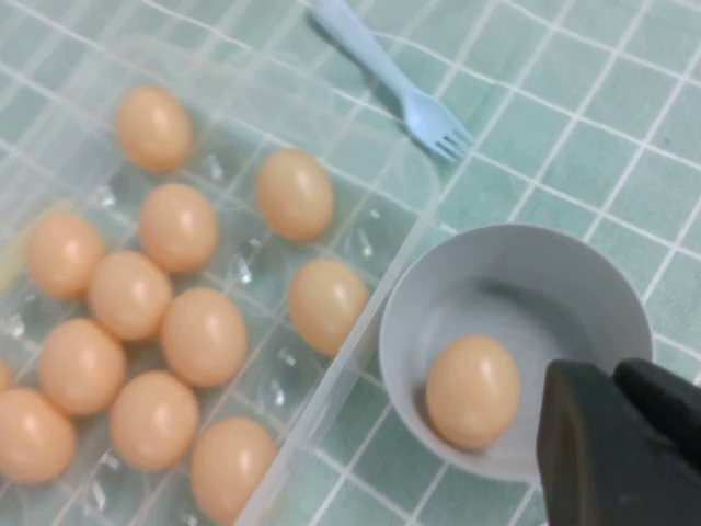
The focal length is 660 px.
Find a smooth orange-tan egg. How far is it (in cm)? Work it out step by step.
Position in the image: (330, 296)
Edge pixels: (302, 337), (345, 264)
Size in the image = √((345 − 302)² + (337 − 264)²) = 85 px
Actual size ≈ 4.4 cm
Distance = focal length × actual size / size in the image = 660 × 4.4 / 85 = 34.2 cm
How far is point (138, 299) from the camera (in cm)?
36.2
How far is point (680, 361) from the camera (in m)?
0.328
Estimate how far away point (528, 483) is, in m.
0.321
